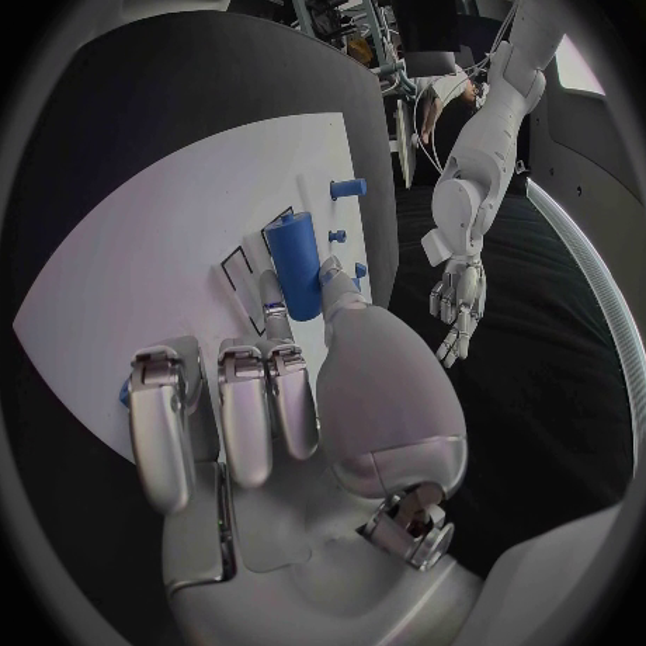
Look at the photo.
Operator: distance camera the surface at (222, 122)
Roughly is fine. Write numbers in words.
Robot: ninety-seven millimetres
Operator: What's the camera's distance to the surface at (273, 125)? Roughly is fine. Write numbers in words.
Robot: one hundred thirty-five millimetres
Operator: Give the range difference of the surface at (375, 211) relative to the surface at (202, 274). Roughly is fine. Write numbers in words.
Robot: three hundred eight millimetres
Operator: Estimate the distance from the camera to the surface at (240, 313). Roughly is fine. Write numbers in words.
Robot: one hundred thirty-eight millimetres
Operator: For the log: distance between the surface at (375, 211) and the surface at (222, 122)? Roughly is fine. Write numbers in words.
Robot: three hundred ninety-one millimetres
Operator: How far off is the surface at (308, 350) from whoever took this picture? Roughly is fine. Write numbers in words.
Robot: two hundred sixteen millimetres
